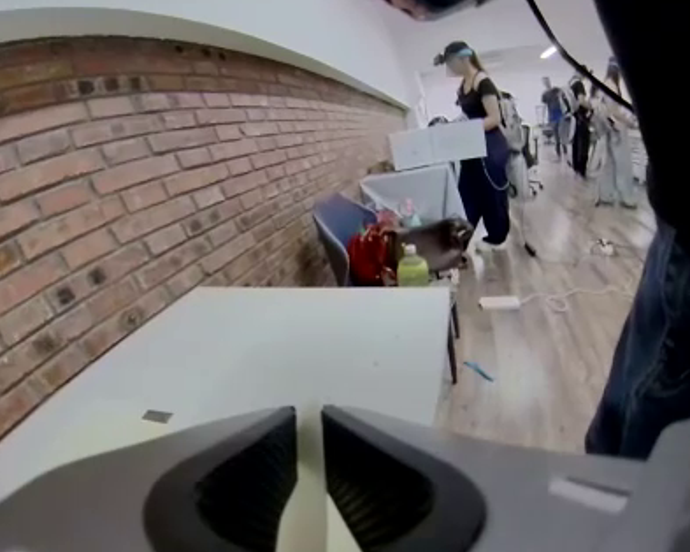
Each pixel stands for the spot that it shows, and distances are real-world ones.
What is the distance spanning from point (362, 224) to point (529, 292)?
1.12 m

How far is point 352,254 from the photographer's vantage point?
3.370 feet

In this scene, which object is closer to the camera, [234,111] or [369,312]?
[369,312]

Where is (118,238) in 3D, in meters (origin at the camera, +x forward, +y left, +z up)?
(0.448, 0.491, 0.088)

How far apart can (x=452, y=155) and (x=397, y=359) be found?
174.3cm

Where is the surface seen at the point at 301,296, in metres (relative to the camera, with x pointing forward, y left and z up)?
(0.498, 0.083, -0.039)

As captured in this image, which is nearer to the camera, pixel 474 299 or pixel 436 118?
pixel 474 299

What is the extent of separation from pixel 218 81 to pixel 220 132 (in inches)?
7.72

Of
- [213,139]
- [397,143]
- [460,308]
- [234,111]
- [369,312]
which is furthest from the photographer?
[397,143]

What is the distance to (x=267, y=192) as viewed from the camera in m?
0.94

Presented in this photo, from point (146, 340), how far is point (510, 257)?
7.314 ft

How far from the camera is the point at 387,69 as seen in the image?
2574mm

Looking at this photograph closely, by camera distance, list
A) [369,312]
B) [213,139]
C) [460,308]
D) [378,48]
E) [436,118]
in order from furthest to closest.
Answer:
[436,118]
[378,48]
[460,308]
[213,139]
[369,312]

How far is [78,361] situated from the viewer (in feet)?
1.15

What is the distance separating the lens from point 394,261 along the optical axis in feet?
3.23

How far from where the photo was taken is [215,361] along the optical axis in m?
0.36

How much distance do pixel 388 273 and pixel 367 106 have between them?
78.93 inches

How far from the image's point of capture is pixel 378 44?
2372 millimetres

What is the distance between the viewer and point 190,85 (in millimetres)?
604

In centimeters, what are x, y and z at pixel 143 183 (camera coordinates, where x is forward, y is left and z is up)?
(50.0, 47.3, 22.8)

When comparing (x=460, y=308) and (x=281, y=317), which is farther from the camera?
(x=460, y=308)

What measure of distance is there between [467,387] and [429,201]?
1.21 metres

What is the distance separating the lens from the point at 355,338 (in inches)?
14.01
